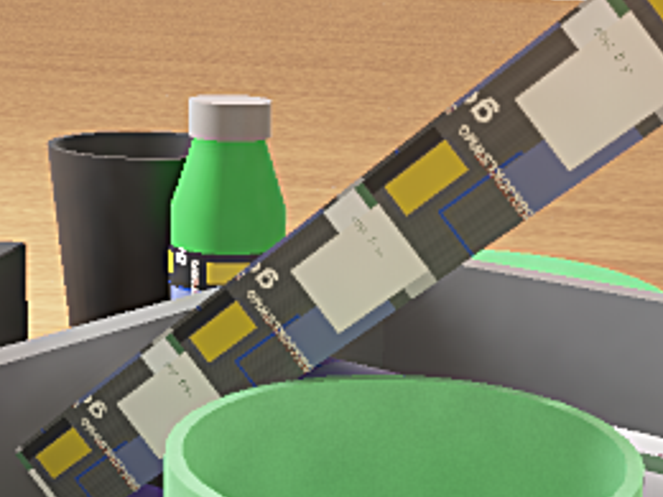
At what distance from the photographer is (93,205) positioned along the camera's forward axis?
0.546 metres

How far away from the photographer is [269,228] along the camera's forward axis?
0.517 metres

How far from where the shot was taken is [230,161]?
51.1cm

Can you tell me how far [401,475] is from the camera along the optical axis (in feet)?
1.004

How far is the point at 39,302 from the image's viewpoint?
740 millimetres

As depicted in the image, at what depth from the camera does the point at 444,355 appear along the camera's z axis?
1.741 ft

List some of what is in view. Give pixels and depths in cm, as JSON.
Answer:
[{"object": "book", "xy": [465, 177], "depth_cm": 26.0}]

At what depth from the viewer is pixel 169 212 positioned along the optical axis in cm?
54.6

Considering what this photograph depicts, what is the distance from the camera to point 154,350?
313 mm
